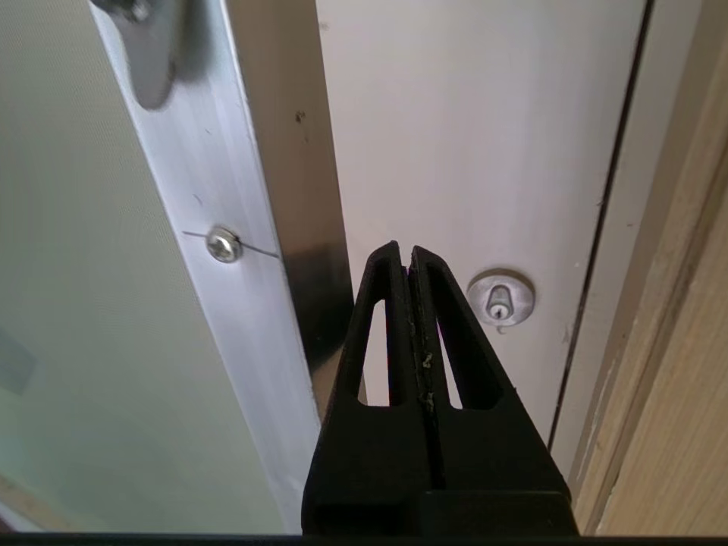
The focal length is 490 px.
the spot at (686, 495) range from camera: 21 cm
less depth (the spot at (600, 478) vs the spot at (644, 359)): The spot at (644, 359)
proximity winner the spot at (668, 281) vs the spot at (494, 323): The spot at (668, 281)
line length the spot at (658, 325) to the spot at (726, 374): 3 cm
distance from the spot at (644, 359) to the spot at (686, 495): 8 cm
